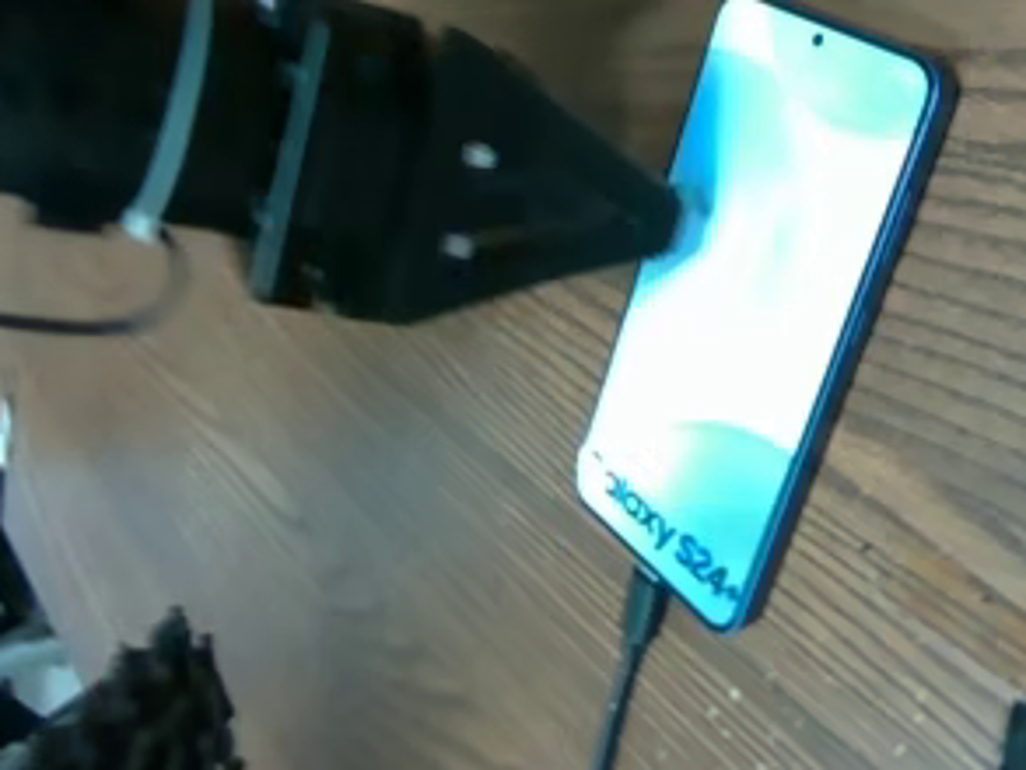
**How far back from the lens is the phone at x=821, y=103?**
Approx. 27.4 cm

**Measure the phone at x=821, y=103 for me, longest side.**
Approx. 15.6 cm

